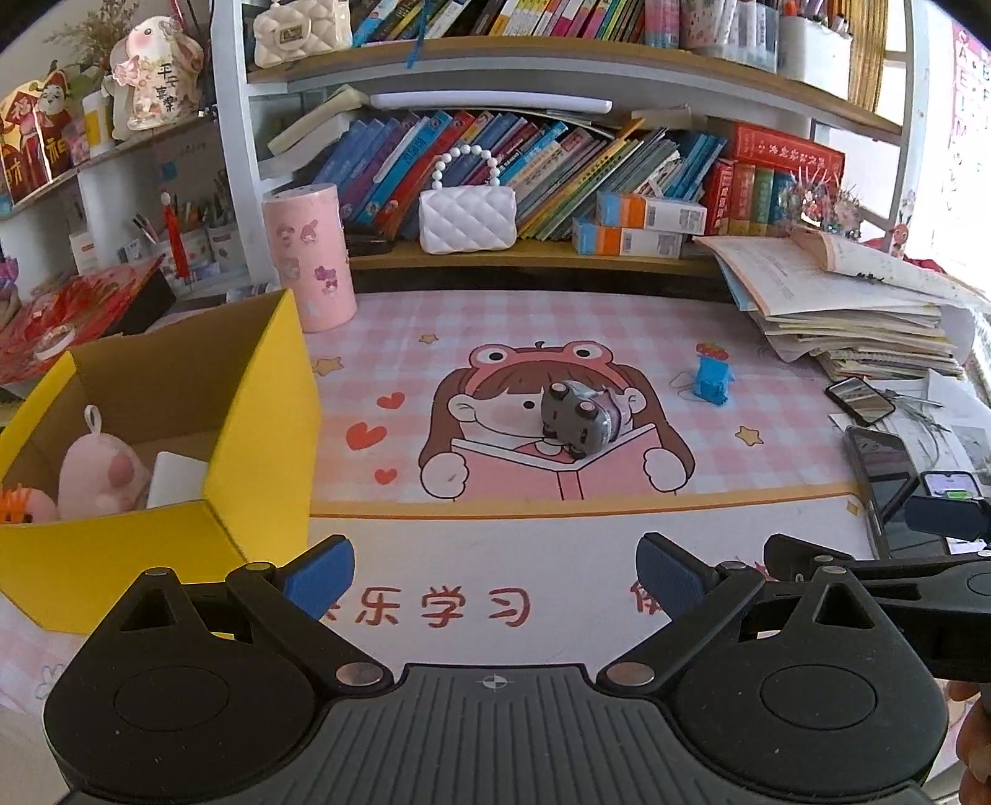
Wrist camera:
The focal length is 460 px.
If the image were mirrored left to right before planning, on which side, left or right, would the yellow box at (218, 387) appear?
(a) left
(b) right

(b)

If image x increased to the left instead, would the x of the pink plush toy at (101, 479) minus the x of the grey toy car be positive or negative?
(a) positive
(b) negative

(a)

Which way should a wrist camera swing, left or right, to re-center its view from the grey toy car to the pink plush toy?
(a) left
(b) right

(a)

